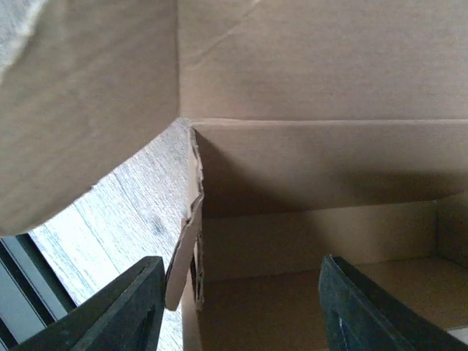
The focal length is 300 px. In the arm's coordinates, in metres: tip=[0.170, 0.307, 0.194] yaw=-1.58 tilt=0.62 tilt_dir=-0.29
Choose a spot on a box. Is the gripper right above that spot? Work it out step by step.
Box: at (330, 94)
Spot straight below the gripper: (203, 234)
Gap right in the image ~ 0.023 m
Gap up in the image ~ 0.054 m
Image right, in the arm's axes = (cos(yaw), sin(yaw)) = (cos(-1.58), sin(-1.58)) = (-0.009, -1.000)
Image up, in the arm's axes = (-sin(yaw), cos(yaw)) = (1.000, -0.009)
Move = gap right * image right + gap up * image up = 0.023 * (-0.009, -1.000) + 0.054 * (1.000, -0.009) = (0.054, -0.023) m
Target = tip + move = (0.170, 0.307) + (0.054, -0.023) = (0.224, 0.284) m
Length of the move = sqrt(0.054**2 + (-0.023)**2) = 0.059 m
Lined up (within 0.02 m)? 0.059 >= 0.02, so no
